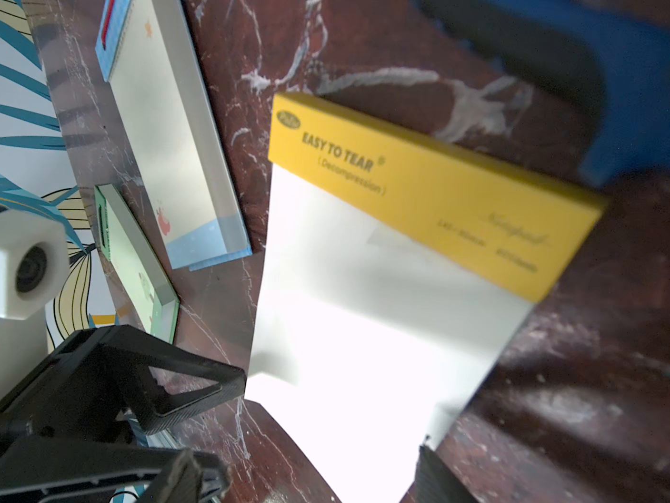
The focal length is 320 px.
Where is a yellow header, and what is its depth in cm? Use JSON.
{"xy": [337, 139], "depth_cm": 9.1}
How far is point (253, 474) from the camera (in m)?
0.269
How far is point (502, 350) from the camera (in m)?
0.088
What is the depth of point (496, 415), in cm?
9.7
